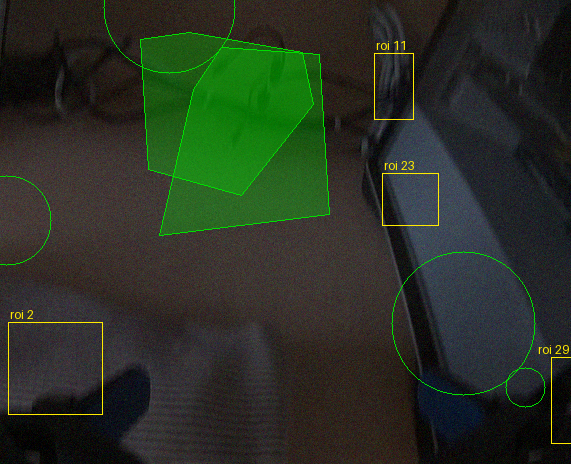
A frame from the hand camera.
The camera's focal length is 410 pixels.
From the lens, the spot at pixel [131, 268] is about 11.0 inches away.
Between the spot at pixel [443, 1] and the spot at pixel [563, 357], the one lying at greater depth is the spot at pixel [443, 1].
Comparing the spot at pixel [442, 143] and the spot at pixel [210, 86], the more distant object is the spot at pixel [210, 86].
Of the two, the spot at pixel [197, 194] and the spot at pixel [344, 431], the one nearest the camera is the spot at pixel [344, 431].
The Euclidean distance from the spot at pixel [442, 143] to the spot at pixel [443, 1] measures 8.1 inches.
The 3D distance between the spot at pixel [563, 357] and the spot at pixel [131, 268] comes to 10.8 inches.
